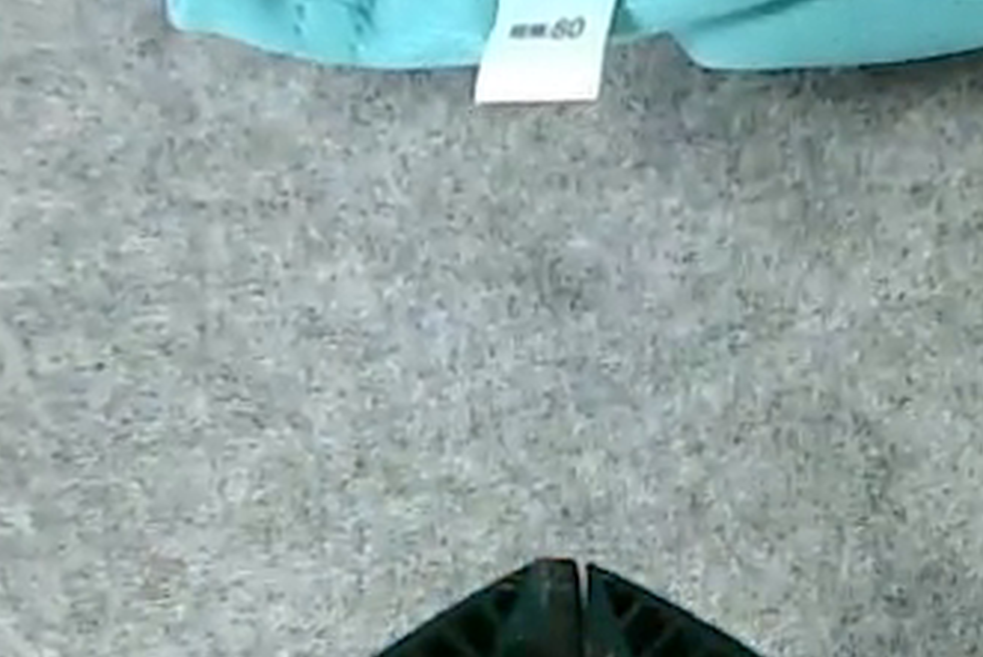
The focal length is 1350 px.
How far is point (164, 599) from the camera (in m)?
0.201
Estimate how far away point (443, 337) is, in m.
0.186
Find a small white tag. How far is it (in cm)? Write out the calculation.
Location: (544, 46)
Edge pixels: (488, 40), (607, 40)
Span in pixels = 607 − 488 = 119 px
True span ≈ 1.4 cm
Distance from the camera = focal length × true span ÷ span in pixels = 1350 × 1.4 ÷ 119 = 15.9 cm
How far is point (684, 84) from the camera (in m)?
0.174
